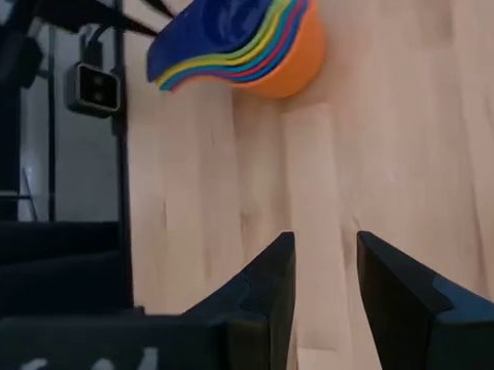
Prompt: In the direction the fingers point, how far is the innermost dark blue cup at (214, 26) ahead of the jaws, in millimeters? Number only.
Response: 157

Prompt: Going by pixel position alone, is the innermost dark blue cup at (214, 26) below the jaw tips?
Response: no

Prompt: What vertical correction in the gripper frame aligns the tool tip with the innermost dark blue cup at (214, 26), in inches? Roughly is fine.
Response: 3 up

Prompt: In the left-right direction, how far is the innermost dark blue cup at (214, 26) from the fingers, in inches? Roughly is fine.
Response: 3 to the left

